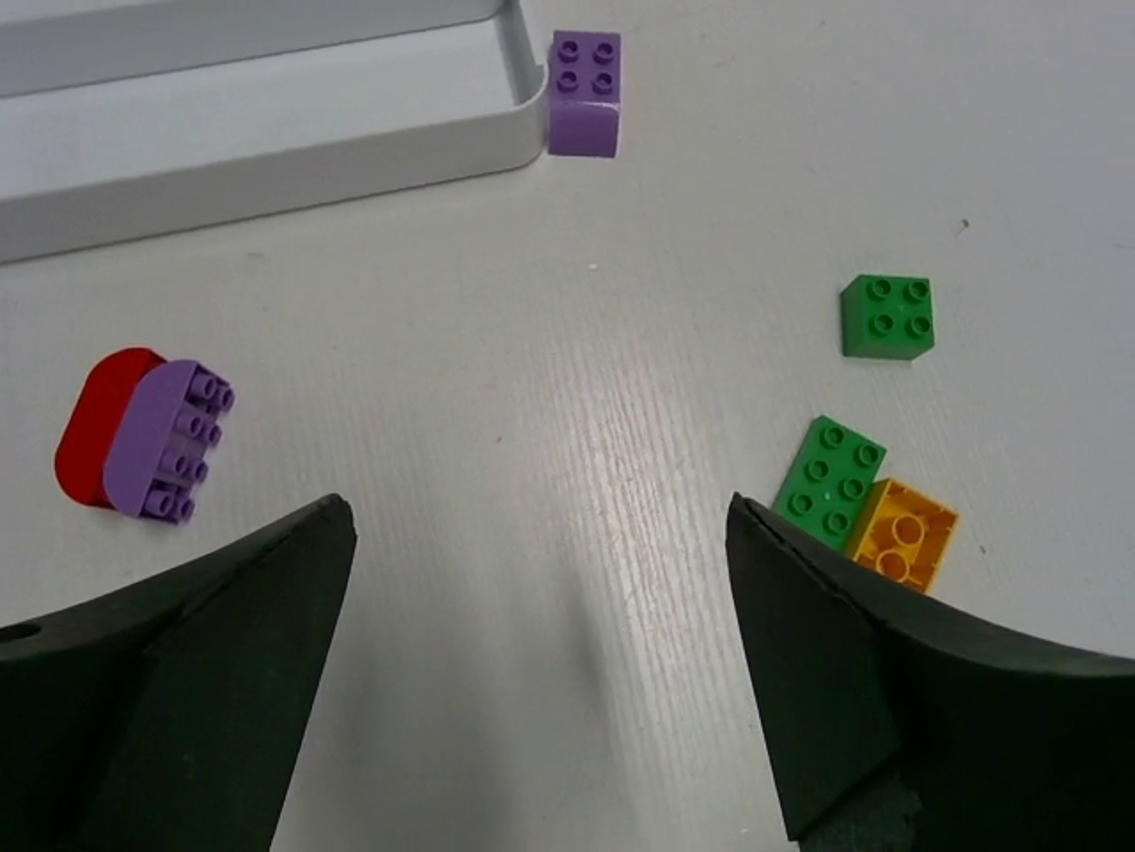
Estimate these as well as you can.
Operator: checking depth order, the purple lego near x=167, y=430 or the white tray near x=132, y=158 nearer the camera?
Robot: The purple lego.
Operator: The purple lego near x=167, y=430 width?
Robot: Approx. 1.3in.
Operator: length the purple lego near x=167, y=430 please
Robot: Approx. 2.4in.
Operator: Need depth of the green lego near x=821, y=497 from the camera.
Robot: Approx. 11.3in.
